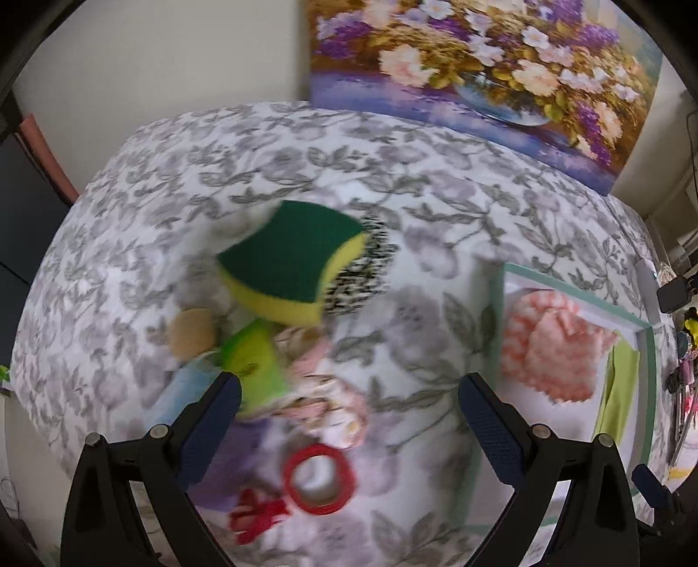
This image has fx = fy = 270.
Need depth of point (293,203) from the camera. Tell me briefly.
The z-distance from the camera to point (293,203) is 202 millimeters.
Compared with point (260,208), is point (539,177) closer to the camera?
No
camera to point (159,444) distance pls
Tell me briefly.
From the viewpoint of this photo, point (159,444) is 55 millimeters away.
